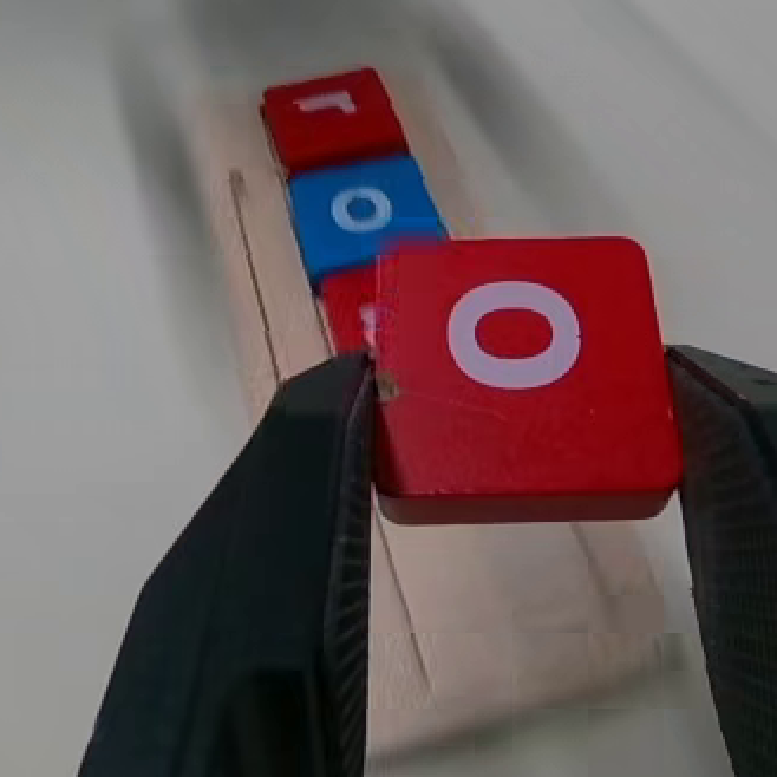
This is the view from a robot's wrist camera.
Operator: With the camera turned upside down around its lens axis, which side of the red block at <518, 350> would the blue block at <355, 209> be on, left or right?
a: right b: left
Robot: a
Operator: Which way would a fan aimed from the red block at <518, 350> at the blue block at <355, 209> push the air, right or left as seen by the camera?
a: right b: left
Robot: b
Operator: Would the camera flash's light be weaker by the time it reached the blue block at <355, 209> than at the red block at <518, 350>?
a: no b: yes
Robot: b
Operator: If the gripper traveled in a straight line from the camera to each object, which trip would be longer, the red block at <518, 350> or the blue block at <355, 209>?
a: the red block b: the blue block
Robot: b
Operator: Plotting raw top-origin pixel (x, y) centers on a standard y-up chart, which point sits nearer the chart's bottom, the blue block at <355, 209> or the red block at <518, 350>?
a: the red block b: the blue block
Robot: b
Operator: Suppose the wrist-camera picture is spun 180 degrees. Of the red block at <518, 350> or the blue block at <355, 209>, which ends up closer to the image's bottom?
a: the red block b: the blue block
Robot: b
